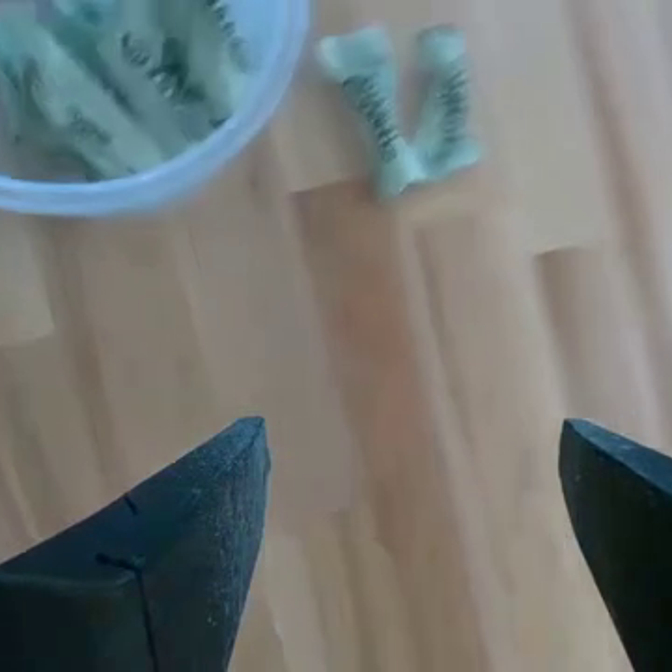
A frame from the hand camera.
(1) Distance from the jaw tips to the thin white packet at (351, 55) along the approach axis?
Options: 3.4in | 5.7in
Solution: 5.7in
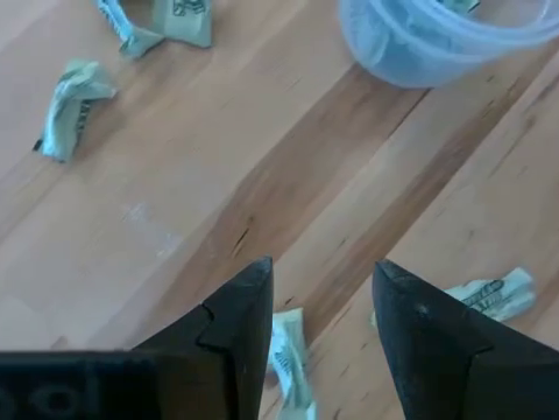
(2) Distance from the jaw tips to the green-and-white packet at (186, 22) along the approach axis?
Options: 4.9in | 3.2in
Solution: 4.9in
